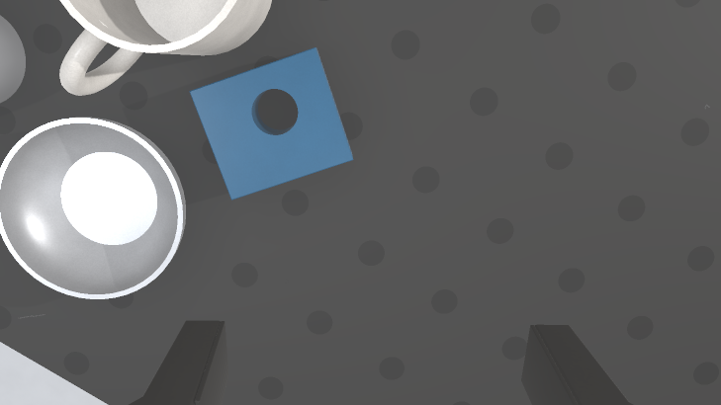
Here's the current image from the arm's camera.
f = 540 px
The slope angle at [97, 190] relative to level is 0 degrees.
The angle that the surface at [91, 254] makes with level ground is 32 degrees.
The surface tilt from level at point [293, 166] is 0 degrees.
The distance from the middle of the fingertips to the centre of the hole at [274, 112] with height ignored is 56 millimetres.
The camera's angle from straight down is 15 degrees.
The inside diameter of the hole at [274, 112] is 24 millimetres.
